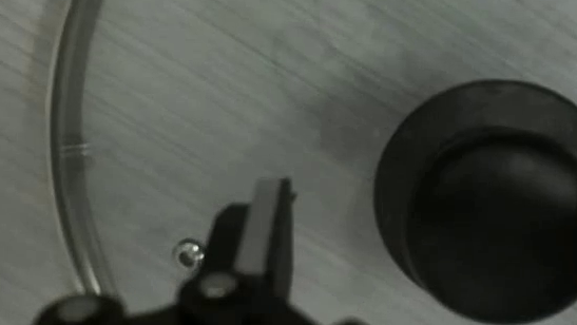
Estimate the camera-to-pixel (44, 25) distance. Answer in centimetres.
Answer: 23.2 cm
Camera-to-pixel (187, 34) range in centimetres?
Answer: 22.4 cm
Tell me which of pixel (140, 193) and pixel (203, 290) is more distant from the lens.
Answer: pixel (140, 193)
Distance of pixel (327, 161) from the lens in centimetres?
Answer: 22.8 cm
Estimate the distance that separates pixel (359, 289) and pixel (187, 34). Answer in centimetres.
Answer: 9.2 cm
